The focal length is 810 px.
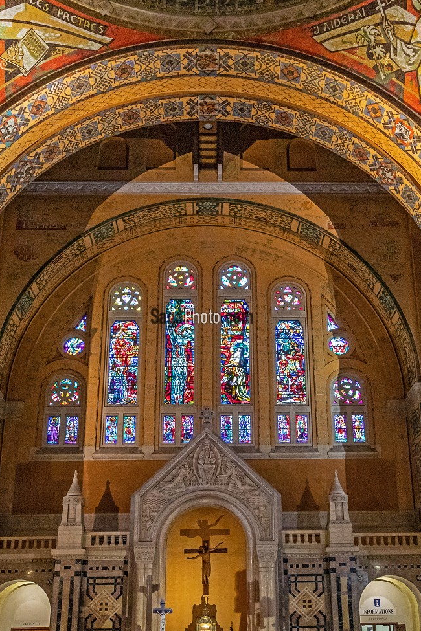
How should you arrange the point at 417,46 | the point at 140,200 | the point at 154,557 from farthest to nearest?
the point at 140,200, the point at 154,557, the point at 417,46

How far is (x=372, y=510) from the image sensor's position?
2416 cm

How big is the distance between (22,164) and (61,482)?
31.7 feet

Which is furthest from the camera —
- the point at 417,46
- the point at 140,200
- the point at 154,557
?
the point at 140,200

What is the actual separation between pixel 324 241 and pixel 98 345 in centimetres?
798

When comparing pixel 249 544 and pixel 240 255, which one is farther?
pixel 240 255

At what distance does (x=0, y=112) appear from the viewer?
18572mm

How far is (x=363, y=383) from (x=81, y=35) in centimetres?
1364

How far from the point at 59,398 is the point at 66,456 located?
1.97 meters

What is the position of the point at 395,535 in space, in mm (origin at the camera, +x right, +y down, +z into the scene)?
(5147, 6132, 22680)

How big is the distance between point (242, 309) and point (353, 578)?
30.0ft

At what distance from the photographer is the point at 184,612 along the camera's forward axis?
79.0 feet

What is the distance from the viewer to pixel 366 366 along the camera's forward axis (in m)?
25.9

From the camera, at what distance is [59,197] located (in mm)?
26007

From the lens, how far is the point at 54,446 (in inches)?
984

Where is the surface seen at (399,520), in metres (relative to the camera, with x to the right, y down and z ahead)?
(5.56, 6.02, 23.90)

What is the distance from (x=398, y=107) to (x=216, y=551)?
43.3ft

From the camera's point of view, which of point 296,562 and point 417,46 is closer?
point 417,46

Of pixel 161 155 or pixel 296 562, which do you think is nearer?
pixel 296 562

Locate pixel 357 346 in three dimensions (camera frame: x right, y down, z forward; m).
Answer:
(4.73, 1.00, 26.27)

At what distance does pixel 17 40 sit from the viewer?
18.0 meters

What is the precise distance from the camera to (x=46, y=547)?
2281cm

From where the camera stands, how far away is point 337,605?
21704 millimetres
